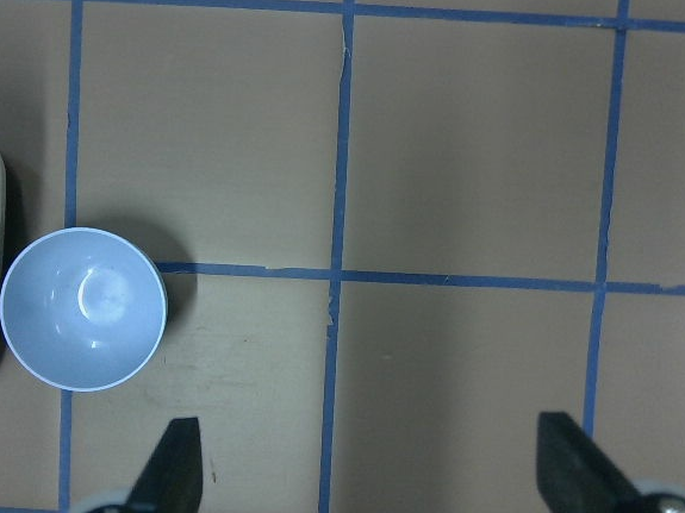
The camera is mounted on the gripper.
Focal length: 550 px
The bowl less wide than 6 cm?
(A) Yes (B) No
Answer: B
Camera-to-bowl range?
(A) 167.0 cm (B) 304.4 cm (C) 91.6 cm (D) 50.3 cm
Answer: D
